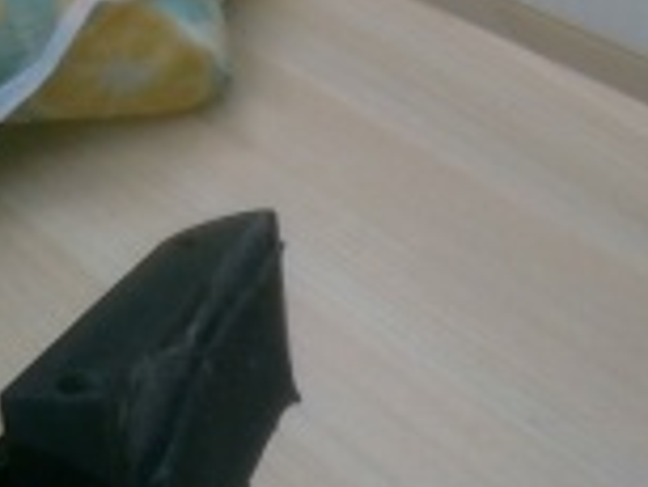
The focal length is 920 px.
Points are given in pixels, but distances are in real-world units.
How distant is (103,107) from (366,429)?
127 mm

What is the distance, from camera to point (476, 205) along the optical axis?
241mm

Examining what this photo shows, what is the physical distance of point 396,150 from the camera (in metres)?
0.259

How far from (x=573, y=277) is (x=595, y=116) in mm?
56

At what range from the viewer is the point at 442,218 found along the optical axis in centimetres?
24.2

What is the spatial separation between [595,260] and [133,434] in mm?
173

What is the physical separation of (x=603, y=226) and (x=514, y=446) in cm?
6.4

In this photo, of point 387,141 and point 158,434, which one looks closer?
point 158,434

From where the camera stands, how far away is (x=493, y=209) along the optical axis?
0.240 meters

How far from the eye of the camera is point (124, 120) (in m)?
0.284

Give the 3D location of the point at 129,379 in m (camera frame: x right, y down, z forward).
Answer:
(-0.013, 0.010, 0.071)

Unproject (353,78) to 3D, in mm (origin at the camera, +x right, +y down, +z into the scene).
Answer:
(10, -50, 280)

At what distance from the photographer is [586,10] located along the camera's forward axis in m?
0.259

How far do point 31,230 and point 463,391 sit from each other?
12.6 cm

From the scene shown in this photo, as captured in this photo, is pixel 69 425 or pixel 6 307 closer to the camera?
pixel 69 425

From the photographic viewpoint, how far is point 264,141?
0.886 ft

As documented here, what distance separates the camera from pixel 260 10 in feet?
1.006

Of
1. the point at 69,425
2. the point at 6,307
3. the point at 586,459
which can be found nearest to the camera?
the point at 69,425

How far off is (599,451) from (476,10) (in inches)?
6.03

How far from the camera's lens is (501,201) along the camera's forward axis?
0.241m

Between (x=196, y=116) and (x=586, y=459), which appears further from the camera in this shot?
(x=196, y=116)

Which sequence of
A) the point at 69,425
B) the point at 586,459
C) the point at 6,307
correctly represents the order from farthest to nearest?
the point at 6,307, the point at 586,459, the point at 69,425

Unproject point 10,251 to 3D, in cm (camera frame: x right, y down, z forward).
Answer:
(-7.9, 0.2, 26.2)
